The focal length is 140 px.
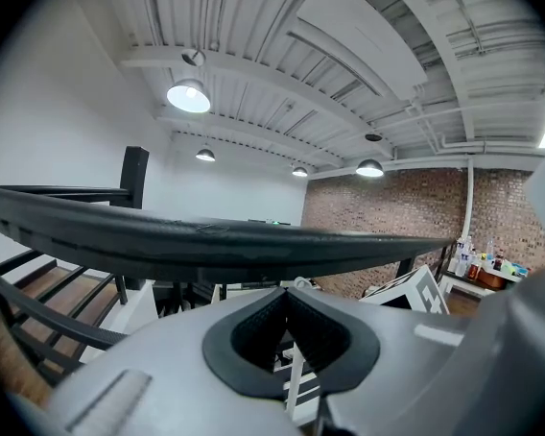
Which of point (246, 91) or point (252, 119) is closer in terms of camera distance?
point (246, 91)

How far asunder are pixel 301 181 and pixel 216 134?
3979mm

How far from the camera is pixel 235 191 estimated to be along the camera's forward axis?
17.681ft

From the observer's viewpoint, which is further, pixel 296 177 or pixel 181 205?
pixel 296 177

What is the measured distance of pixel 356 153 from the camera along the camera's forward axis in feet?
12.883

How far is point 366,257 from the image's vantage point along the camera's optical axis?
9.63 inches

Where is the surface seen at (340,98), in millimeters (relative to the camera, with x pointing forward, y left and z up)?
(1950, -1145, 2110)

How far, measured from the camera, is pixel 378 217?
3.225 meters

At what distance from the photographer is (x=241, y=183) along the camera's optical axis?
5.417 meters

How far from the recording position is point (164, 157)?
3.964 m

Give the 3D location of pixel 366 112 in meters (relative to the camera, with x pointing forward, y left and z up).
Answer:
(2.078, -1.744, 2.028)

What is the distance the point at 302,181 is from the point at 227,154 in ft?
11.144

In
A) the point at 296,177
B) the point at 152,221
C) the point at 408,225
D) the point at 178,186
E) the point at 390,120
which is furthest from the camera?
the point at 296,177

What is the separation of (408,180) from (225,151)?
18.857 feet

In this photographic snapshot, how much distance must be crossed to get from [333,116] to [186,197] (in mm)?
5029

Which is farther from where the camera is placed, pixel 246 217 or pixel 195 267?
pixel 246 217

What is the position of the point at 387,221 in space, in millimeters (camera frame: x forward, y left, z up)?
(2985, -2845, -76)

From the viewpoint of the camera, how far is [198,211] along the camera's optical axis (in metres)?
4.999

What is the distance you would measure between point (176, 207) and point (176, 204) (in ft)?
0.447

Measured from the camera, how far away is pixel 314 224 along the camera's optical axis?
5.707 meters

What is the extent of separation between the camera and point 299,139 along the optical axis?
401.7 cm

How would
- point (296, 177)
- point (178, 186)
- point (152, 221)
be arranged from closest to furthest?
point (152, 221)
point (178, 186)
point (296, 177)

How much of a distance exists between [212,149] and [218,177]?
1.050 m
